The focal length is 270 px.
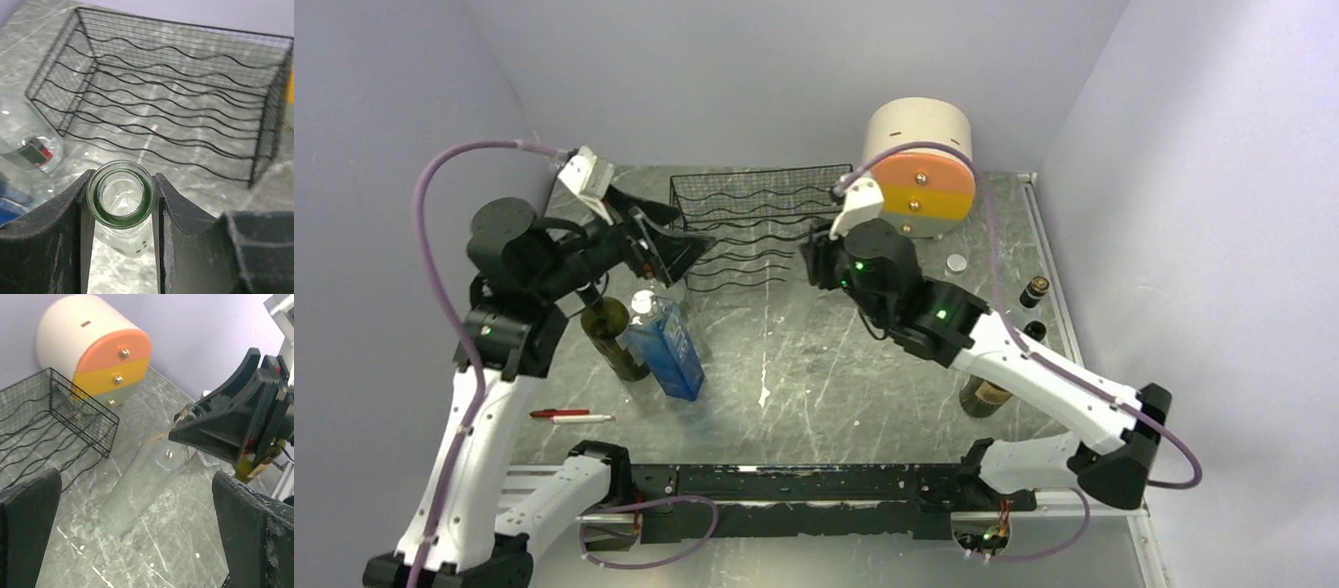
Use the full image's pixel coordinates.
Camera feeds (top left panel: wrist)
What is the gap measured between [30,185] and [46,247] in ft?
1.490

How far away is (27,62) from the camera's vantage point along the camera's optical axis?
630 millimetres

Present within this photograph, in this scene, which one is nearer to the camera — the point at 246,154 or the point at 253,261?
the point at 253,261

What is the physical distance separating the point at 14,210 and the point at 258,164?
0.418 m

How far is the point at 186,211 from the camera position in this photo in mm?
88

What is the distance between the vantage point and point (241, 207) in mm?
450

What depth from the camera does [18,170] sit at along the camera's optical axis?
1.390 feet

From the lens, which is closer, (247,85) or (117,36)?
(247,85)

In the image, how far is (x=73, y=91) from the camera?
0.581 metres

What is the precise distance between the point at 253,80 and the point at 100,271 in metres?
0.462

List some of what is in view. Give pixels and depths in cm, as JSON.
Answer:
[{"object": "wine bottle", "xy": [123, 194], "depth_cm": 12.1}]

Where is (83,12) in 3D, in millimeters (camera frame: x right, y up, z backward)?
(-166, 350, -681)

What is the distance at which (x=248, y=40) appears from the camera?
59.5 centimetres

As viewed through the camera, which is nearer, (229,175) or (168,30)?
(229,175)

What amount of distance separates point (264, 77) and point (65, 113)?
1.363 feet

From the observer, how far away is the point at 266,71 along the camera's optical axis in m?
0.553

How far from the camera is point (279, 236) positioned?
0.032m

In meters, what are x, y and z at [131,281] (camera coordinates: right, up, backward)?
(-0.024, -0.210, -0.415)
